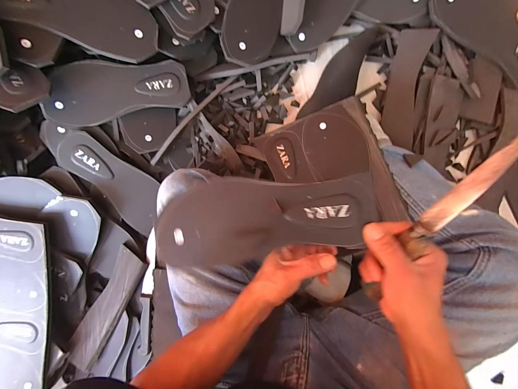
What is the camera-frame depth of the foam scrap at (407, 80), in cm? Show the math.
Edge pixels: (421, 29), (394, 145)
True span across the line of sight ≈ 22.9 cm
Span in pixels = √((421 - 394)² + (145 - 29)²) = 119 px
Focal length ≈ 240 px
Distance from the camera = focal length · true span / span in pixels = 240 · 22.9 / 119 = 46.2 cm
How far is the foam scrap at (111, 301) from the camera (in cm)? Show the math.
Edge pixels: (135, 255), (75, 367)
True span across the line of sight ≈ 25.4 cm
Span in pixels = √((135 - 75)² + (367 - 255)²) = 127 px
Distance from the camera = focal length · true span / span in pixels = 240 · 25.4 / 127 = 48.0 cm
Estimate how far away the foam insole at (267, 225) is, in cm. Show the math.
Edge pixels: (156, 226), (377, 209)
True span across the line of sight ≈ 25.5 cm
Span in pixels = √((377 - 156)² + (226 - 209)²) = 222 px
Distance from the camera = focal length · true span / span in pixels = 240 · 25.5 / 222 = 27.6 cm
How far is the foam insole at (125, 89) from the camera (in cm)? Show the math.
Edge pixels: (41, 102), (187, 77)
True span across the line of sight ≈ 27.0 cm
Span in pixels = √((187 - 41)² + (102 - 77)²) = 148 px
Distance from the camera = focal length · true span / span in pixels = 240 · 27.0 / 148 = 43.8 cm
